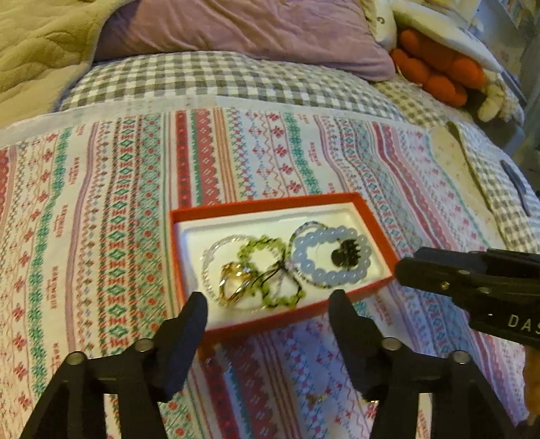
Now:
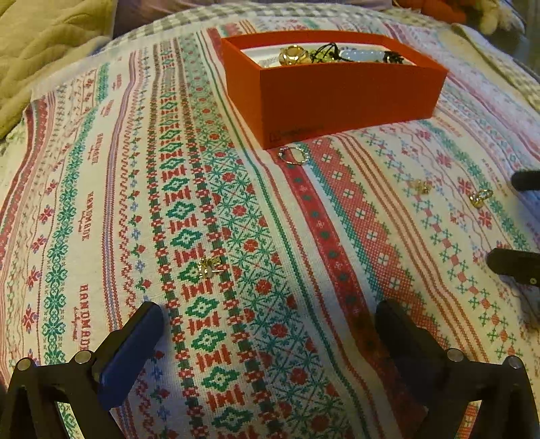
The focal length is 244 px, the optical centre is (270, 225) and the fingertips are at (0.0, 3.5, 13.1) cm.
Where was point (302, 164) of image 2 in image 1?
[224, 372]
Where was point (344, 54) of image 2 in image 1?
[296, 255]
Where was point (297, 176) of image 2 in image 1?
[217, 385]
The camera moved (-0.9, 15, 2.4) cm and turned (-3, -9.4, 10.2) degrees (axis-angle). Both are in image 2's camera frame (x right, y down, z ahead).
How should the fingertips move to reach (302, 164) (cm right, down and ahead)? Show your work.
Same point in image 1: (224, 372)
Lens distortion: too large to triangulate
Depth by eye ≈ 15.1 cm
Right of the camera ≈ 2.1 cm
Down from the camera ≈ -3.9 cm
Offset = (right, down, depth) − fingertips = (2.1, -3.9, 15.1) − (0.0, 3.5, 13.1) = (2.1, -7.4, 2.0) cm
Between the fingers? no
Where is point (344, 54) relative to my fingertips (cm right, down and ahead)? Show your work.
Same point in image 1: (296, 255)
Lens distortion: too large to triangulate
Depth by eye ≈ 17.2 cm
Right of the camera ≈ 6.6 cm
Down from the camera ≈ -15.3 cm
Offset = (right, down, depth) − fingertips = (6.6, -15.3, 17.2) − (0.0, 3.5, 13.1) = (6.6, -18.8, 4.1) cm
Between the fingers? no
